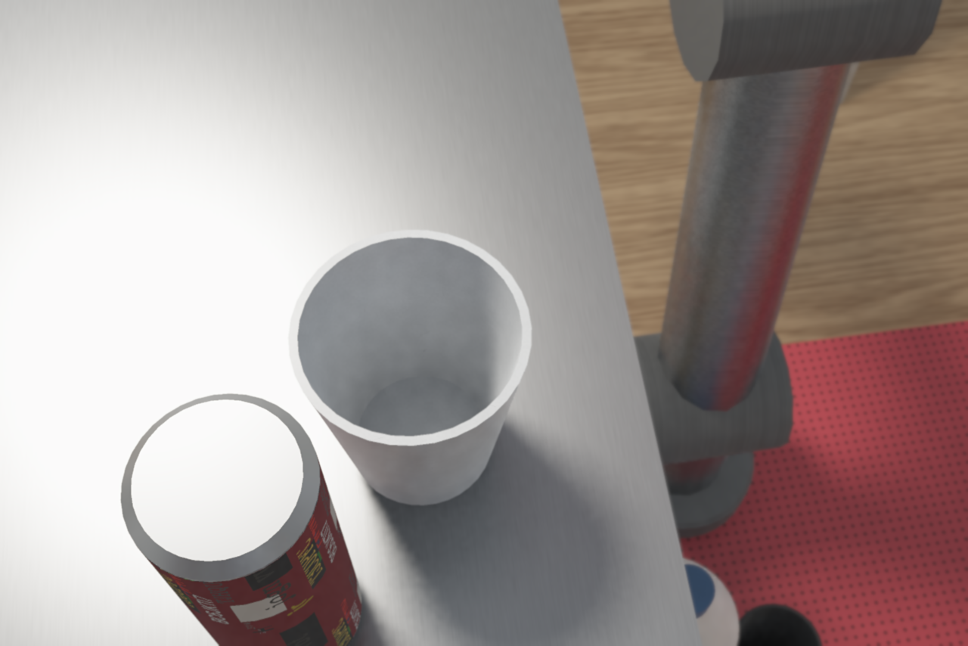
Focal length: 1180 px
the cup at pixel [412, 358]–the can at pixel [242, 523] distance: 162 mm
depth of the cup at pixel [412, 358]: 460 mm
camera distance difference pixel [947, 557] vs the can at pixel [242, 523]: 728 mm
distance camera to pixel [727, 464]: 1038 mm
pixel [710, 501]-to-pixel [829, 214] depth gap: 996 mm
